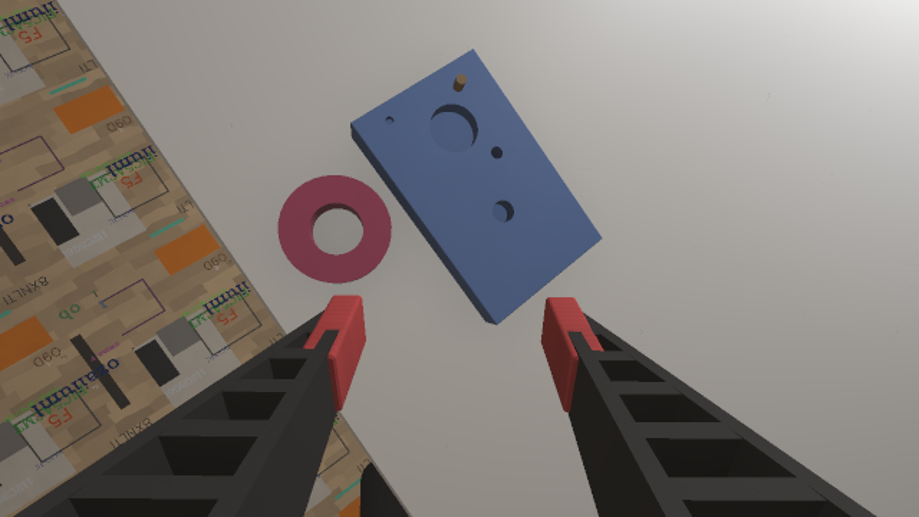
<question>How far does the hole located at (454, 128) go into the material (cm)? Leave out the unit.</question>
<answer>1.2</answer>
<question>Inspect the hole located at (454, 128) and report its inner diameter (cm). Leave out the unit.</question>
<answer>3.2</answer>
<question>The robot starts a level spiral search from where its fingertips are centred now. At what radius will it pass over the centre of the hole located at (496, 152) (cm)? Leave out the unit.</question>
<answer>11.5</answer>
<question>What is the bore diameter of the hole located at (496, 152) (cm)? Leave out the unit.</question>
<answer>0.8</answer>
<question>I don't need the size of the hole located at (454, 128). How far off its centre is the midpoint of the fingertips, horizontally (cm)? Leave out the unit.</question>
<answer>11.6</answer>
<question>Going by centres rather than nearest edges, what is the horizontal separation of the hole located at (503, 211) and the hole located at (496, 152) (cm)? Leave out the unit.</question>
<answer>3.9</answer>
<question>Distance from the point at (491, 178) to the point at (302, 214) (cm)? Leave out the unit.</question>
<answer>12.1</answer>
